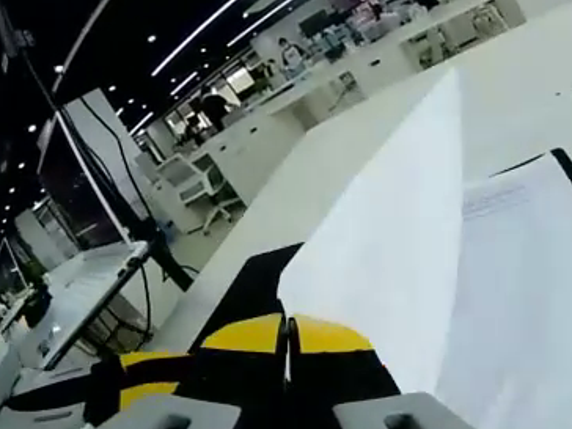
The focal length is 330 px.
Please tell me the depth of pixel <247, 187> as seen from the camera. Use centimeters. Approximately 286.6 centimeters
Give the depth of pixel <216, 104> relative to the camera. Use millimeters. Approximately 4572 millimeters
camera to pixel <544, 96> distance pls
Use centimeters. Approximately 36.4 centimeters
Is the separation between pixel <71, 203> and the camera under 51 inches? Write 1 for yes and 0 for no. 1
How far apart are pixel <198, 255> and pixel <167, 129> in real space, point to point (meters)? Approximately 3.224 meters
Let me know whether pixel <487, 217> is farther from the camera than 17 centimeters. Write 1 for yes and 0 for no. 1
